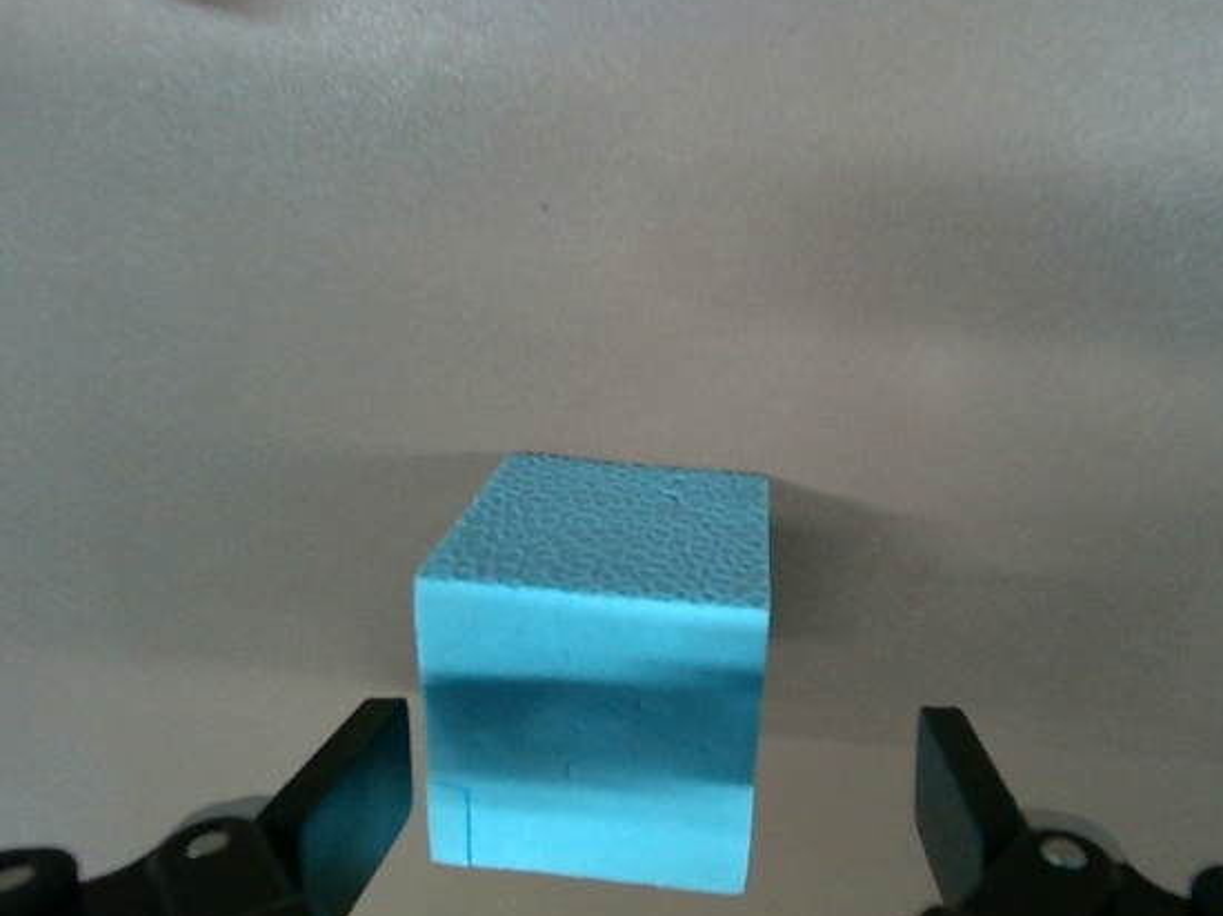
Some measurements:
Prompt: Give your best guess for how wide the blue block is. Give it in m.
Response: My estimate is 0.056 m.

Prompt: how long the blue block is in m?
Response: Somewhere around 0.080 m.

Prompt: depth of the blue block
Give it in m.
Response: The depth is 0.136 m.

